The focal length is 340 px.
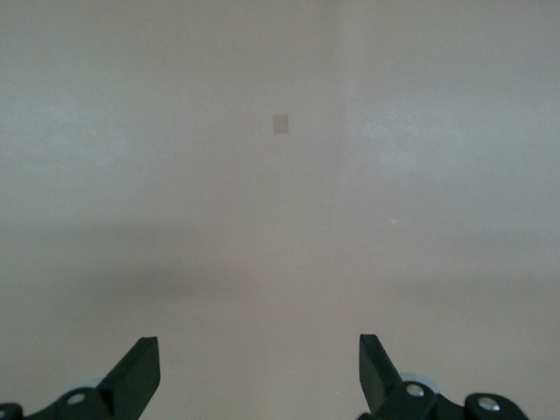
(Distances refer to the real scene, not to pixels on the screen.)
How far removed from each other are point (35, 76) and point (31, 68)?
0.01 metres

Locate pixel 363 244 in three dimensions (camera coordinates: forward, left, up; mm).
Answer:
(568, -135, -51)

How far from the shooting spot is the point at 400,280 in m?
0.58

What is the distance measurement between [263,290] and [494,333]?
1.366 ft

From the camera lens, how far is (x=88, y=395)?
0.345 feet

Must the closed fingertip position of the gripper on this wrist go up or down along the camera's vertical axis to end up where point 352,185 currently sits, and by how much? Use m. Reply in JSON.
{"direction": "up", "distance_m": 0.108}

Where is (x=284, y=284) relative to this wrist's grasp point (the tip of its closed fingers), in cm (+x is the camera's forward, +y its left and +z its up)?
(40.7, -1.4, -5.7)

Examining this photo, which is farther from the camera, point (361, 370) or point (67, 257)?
point (67, 257)

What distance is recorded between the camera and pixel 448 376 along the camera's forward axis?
601 mm

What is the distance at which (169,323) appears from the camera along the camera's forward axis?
0.57 m

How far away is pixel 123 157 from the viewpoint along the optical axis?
0.54m

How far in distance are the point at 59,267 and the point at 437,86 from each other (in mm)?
682

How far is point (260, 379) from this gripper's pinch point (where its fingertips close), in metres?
0.48

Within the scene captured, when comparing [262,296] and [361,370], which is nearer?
[361,370]

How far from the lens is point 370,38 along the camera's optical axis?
0.53m

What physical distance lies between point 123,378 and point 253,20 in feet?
1.76

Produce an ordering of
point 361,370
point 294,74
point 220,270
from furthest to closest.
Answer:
point 220,270, point 294,74, point 361,370

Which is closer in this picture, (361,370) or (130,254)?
(361,370)

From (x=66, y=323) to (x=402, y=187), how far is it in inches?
23.79

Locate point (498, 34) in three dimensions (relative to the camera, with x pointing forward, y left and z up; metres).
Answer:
(0.534, -0.343, 0.285)

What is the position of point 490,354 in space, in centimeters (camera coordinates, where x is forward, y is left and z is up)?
(59.9, -37.0, -25.2)

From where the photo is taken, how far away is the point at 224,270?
56.5cm

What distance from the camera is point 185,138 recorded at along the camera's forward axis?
0.54 meters

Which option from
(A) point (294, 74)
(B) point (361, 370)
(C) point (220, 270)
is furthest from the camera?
(C) point (220, 270)

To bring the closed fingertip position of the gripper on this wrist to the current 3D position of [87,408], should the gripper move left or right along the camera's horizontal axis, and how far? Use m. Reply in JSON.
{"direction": "left", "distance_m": 0.047}

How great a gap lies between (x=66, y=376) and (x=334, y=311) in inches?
18.64

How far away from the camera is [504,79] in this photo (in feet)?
1.78
